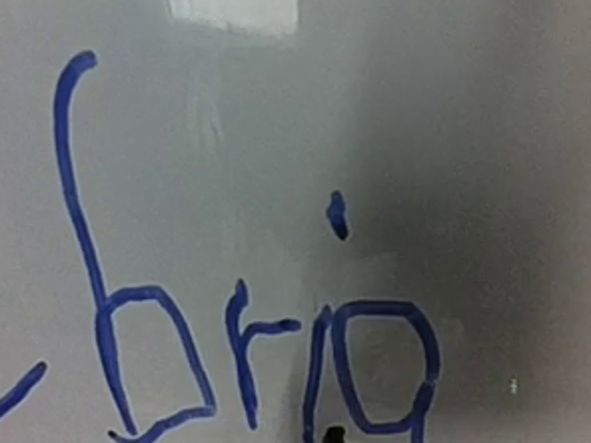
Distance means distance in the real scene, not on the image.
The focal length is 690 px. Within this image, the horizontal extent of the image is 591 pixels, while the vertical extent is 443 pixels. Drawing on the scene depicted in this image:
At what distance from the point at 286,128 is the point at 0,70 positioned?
5.5 cm

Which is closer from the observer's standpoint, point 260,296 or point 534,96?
point 534,96

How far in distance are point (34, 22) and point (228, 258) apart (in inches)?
2.26

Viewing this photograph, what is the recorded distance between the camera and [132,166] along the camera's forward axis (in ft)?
0.41

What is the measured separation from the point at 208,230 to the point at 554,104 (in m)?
0.07

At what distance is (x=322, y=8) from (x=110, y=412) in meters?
0.10

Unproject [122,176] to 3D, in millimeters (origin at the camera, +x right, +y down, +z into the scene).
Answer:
(-32, -8, 126)

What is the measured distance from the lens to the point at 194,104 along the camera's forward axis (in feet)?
0.39

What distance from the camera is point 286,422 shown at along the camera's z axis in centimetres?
15.1

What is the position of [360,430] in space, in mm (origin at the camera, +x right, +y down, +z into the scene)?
(15, 47, 151)

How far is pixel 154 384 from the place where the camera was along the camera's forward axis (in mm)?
150

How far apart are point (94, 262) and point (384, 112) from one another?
0.07m

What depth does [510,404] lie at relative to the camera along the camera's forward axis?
0.14 metres

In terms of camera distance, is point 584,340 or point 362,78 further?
point 584,340

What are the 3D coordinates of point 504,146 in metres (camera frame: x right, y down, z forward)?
(0.037, -0.013, 0.117)

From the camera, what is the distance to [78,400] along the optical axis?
15.5 centimetres

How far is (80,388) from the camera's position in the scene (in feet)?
0.50

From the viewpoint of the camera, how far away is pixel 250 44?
113 millimetres

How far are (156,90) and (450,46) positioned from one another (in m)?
0.05

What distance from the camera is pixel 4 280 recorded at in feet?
0.46

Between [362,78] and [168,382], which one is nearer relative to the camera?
[362,78]
